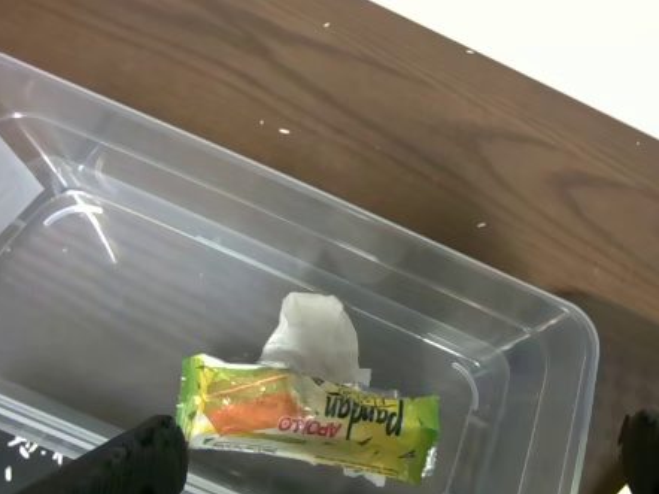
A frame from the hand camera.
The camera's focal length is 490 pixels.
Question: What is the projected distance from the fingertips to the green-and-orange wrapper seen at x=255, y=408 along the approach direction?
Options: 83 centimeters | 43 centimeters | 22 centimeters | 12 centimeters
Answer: 12 centimeters

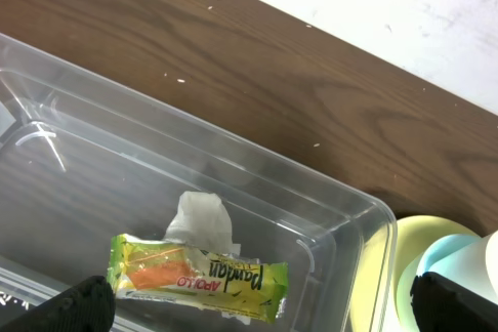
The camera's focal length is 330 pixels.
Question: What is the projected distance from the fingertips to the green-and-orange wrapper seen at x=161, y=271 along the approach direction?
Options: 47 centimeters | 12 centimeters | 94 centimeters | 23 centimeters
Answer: 12 centimeters

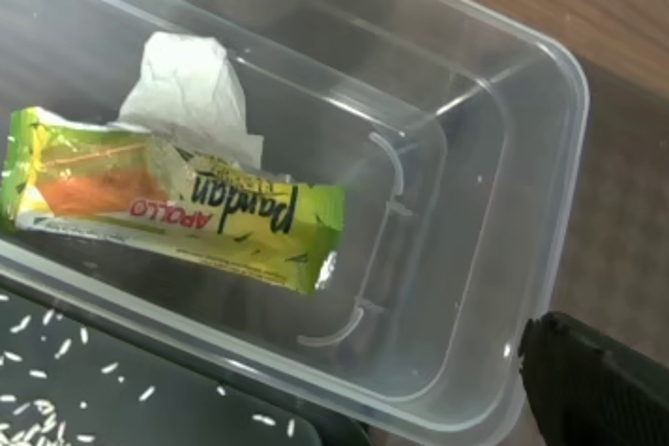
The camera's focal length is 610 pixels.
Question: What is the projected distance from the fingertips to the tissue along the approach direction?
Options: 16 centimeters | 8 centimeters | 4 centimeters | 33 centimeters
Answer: 16 centimeters

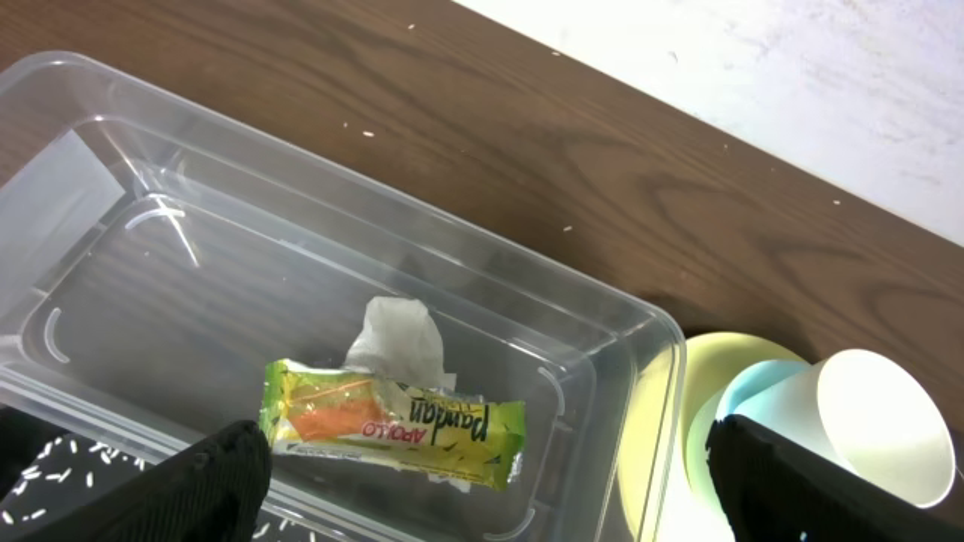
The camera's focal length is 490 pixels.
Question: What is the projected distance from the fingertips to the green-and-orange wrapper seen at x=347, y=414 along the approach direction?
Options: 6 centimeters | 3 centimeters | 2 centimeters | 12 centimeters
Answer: 12 centimeters

